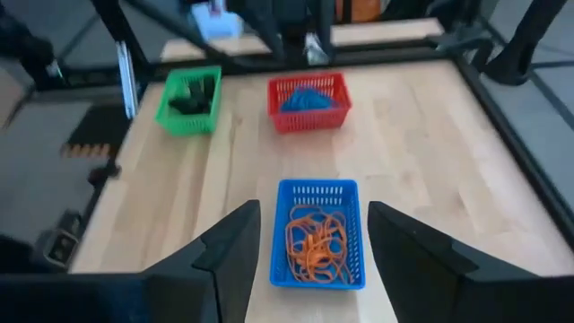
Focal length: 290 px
the blue basket at (332, 194) distance (gripper tips) (inches):
13.3
gap fingertips the red basket at (326, 117) (inches):
17.5
